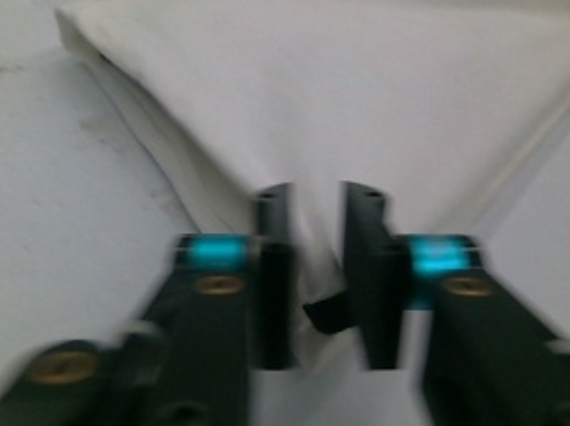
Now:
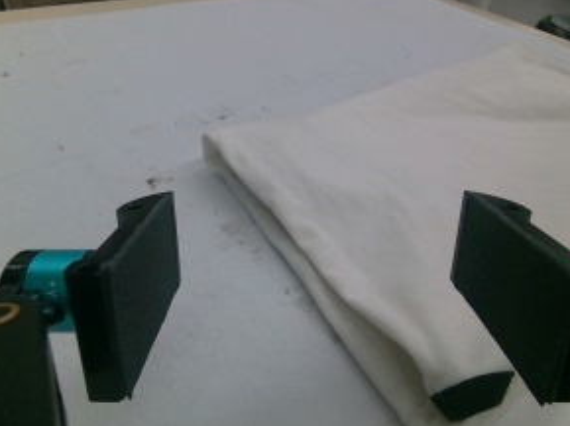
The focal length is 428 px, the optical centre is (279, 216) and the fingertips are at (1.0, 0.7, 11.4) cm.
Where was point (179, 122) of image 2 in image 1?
[38, 0]
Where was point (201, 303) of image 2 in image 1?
[45, 211]
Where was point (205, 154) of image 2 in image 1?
[63, 35]
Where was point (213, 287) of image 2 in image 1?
[62, 193]
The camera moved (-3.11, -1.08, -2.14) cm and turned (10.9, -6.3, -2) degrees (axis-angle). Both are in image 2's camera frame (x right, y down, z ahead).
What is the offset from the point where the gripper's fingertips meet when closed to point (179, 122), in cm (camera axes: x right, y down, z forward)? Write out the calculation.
Match in image 1: (38, 0)
Lens distortion: small
With the camera's turn undone = (38, 0) rotated by (-10.9, 6.3, 2) degrees = (116, 96)
Disparity in x = 116 - 179 = -63 px
Pixels from centre = 116 - 279 = -163 px
Depth = (focal length · move right - pixels from centre · move ahead) / disparity = (428 · (-3.11) - (-163) · (-2.14)) / (-63) = (-1331.08 - 348.82) / (-63) = -1679.9 / (-63) = 26.7 cm
Right of the camera = (x - centre x) · depth / focal length = (179 - 279) · 26.7 / 428 = -6.2 cm
Down from the camera = (y - centre y) · depth / focal length = (122 - 216) · 26.7 / 428 = -5.9 cm
Offset = (right, down, depth) - fingertips = (-6.2, -5.9, 26.7) - (1.0, 0.7, 11.4) = (-7.2, -6.6, 15.3) cm
Between the fingers? no
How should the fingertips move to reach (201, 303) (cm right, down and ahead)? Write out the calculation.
Match in image 1: (45, 211)
Lens distortion: small
With the camera's turn undone = (45, 211) rotated by (-10.9, 6.3, 2) degrees = (99, 284)
Disparity in x = 99 - 201 = -102 px
Pixels from centre = 99 - 279 = -180 px
Depth = (focal length · move right - pixels from centre · move ahead) / disparity = (428 · (-3.11) - (-180) · (-2.14)) / (-102) = (-1331.08 - 385.2) / (-102) = -1716.28 / (-102) = 16.8 cm
Right of the camera = (x - centre x) · depth / focal length = (201 - 279) · 16.8 / 428 = -3.1 cm
Down from the camera = (y - centre y) · depth / focal length = (303 - 216) · 16.8 / 428 = 3.4 cm
Offset = (right, down, depth) - fingertips = (-3.1, 3.4, 16.8) - (1.0, 0.7, 11.4) = (-4.1, 2.7, 5.4) cm
Between the fingers? no
